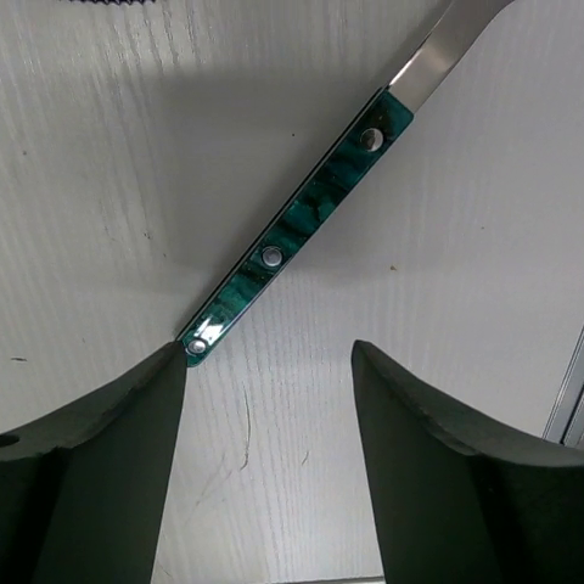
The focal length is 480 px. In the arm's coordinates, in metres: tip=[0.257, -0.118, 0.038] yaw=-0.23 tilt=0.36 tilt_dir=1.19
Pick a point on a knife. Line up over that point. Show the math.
Knife: pixel (387, 112)
Going straight down, the gripper lands at: (263, 307)
Offset right in the image ≈ 0.034 m
Offset up in the image ≈ 0.070 m
Image right, in the arm's axes = (cos(yaw), sin(yaw)) = (cos(-0.23), sin(-0.23)) = (0.974, -0.228)
Image up, in the arm's axes = (-sin(yaw), cos(yaw)) = (0.228, 0.974)
Move = offset right × image right + offset up × image up = 0.034 × (0.974, -0.228) + 0.070 × (0.228, 0.974) = (0.049, 0.060) m
Goal = tip + move = (0.257, -0.118) + (0.049, 0.060) = (0.306, -0.058) m
Length of the move = √(0.049² + 0.060²) = 0.077 m
Lined up to begin with (within 0.02 m)? 0.077 ≥ 0.02, so no
